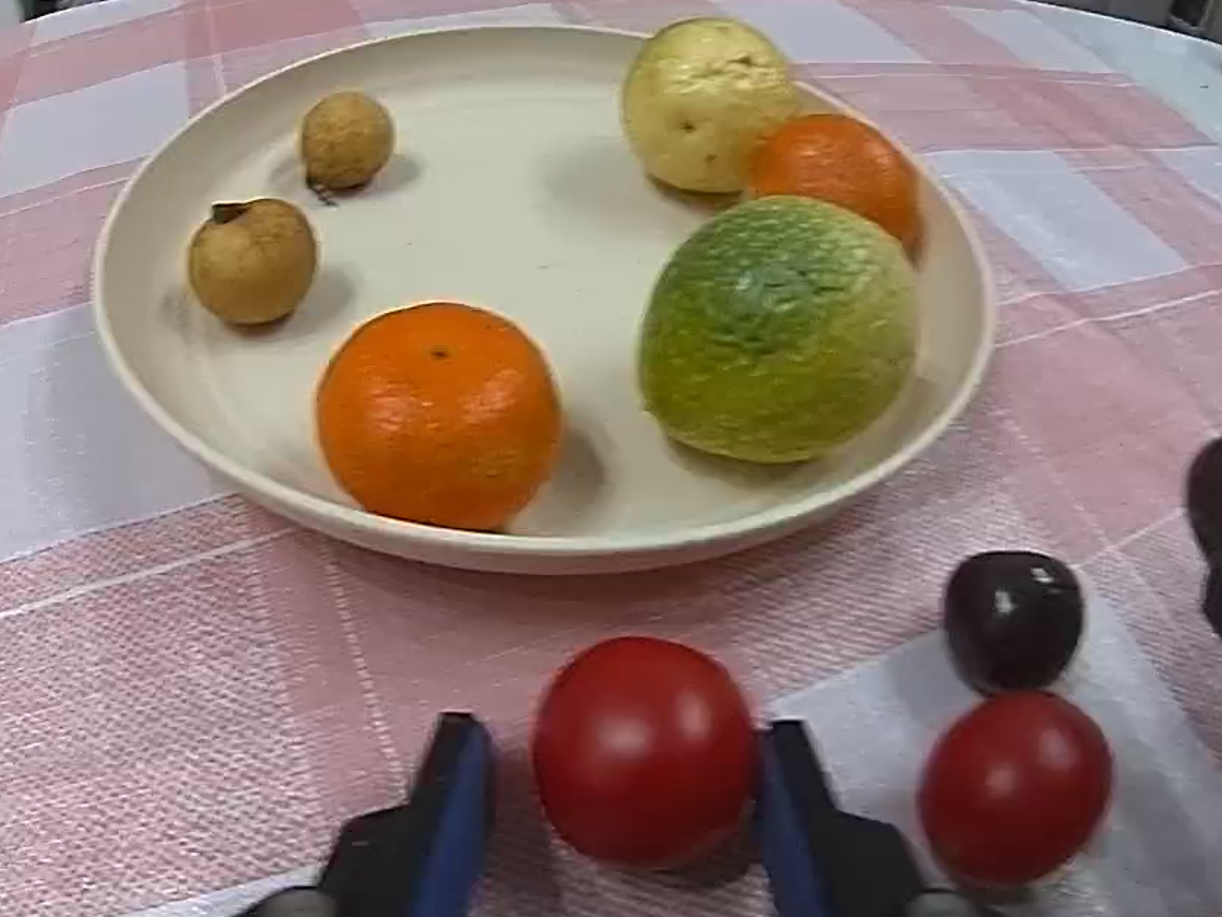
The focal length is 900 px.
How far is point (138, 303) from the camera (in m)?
0.165
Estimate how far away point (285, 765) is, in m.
0.128
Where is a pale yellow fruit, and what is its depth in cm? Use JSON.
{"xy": [708, 101], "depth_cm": 19.8}
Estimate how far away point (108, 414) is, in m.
0.169
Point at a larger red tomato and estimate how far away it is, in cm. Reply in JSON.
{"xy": [645, 746], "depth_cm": 10.9}
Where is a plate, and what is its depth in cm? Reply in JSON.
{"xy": [161, 354], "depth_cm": 16.4}
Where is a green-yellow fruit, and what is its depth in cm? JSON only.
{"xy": [775, 326], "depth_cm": 13.9}
